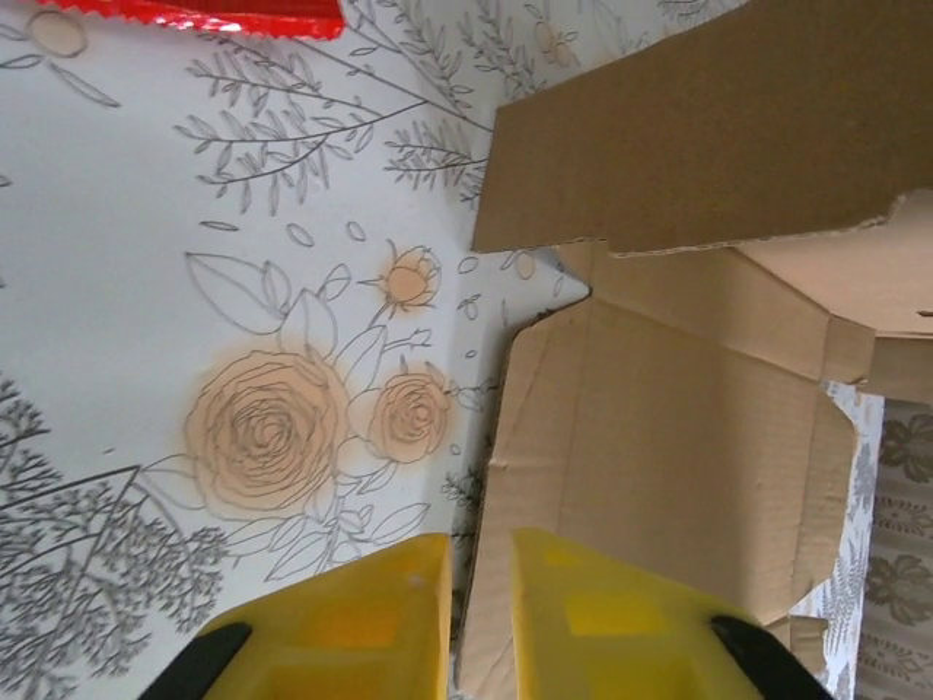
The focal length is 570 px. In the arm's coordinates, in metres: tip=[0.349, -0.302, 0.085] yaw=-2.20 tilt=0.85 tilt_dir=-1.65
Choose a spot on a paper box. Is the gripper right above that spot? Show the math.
Paper box: pixel (672, 436)
Spot straight below the gripper: (297, 482)
Error right in the image ≈ 0.166 m
Error up in the image ≈ -0.012 m (measured in the arm's xy plane; from this camera angle, the point appears above the landing spot)
Image right, in the arm's axes = (cos(yaw), sin(yaw)) = (cos(-2.20), sin(-2.20)) = (-0.589, -0.808)
Image up, in the arm's axes = (-sin(yaw), cos(yaw)) = (0.808, -0.589)
Move = error right · image right + error up · image up = 0.166 · (-0.589, -0.808) + (-0.012) · (0.808, -0.589) = (-0.107, -0.127) m
New position = tip + move = (0.349, -0.302) + (-0.107, -0.127) = (0.242, -0.429) m
Length of the move = √((-0.107)² + (-0.127)²) = 0.166 m
Lined up (within 0.02 m)? 0.166 ≥ 0.02, so no
